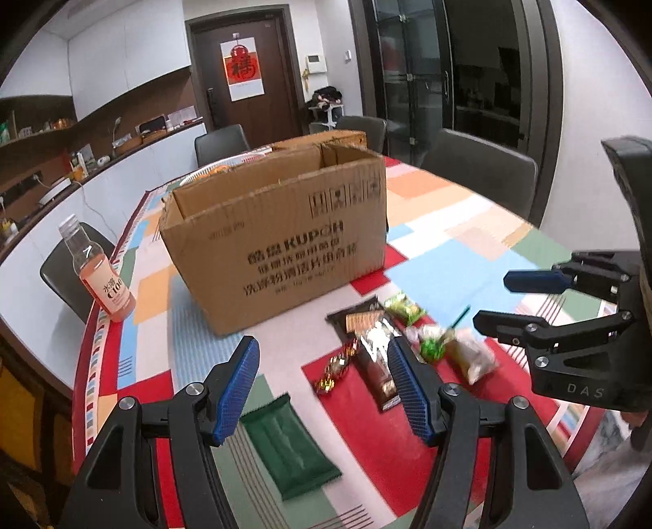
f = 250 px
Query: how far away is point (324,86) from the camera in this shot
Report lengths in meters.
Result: Point (324,86) sits about 1.951 m away.
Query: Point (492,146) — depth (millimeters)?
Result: Around 502 mm.
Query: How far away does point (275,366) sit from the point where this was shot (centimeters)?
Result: Around 24.3 cm.
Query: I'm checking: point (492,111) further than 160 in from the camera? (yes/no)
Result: no
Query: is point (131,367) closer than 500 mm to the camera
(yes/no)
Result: yes
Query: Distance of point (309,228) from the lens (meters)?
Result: Estimated at 0.239 m.
